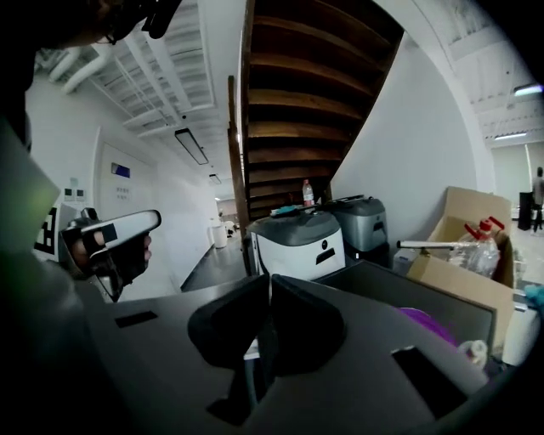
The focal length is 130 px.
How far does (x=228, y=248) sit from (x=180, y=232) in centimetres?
188.0

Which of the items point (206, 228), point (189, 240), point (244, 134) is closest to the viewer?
point (244, 134)

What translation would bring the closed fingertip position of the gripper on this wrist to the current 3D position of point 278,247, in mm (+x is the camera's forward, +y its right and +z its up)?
(514, 36, -117)

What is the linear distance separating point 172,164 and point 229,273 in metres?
2.413

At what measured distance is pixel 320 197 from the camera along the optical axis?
6.917ft

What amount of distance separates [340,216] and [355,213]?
0.448 feet

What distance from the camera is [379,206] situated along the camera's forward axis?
930 millimetres

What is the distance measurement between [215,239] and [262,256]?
12.840 ft

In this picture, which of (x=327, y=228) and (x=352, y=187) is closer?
(x=327, y=228)

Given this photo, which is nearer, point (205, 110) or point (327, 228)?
point (327, 228)

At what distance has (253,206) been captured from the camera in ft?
6.162

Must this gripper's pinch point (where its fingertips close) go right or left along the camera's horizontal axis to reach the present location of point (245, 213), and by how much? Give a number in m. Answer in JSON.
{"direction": "left", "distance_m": 0.354}

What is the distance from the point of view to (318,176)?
65.69 inches

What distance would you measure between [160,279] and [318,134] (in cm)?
256.2

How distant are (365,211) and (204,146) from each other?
9.490ft

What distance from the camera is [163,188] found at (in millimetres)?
1715

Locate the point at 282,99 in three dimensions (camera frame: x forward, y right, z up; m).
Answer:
(0.777, 0.076, 0.857)

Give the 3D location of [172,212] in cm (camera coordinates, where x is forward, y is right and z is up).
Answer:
(192.1, -177.0, 1.0)

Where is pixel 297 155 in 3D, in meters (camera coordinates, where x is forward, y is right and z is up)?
(1.312, 0.276, 0.627)

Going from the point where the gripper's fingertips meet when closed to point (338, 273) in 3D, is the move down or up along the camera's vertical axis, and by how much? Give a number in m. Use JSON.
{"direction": "down", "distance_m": 0.200}

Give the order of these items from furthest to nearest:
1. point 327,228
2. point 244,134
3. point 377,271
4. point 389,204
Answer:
point 389,204 > point 244,134 > point 327,228 > point 377,271

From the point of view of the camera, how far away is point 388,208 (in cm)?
106.6

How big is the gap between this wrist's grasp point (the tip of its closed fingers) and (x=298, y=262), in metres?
0.543

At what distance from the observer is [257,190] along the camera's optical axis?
1.662m

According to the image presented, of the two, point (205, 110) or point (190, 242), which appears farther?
point (190, 242)

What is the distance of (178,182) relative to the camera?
2.262m

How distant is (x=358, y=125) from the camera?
1.072m
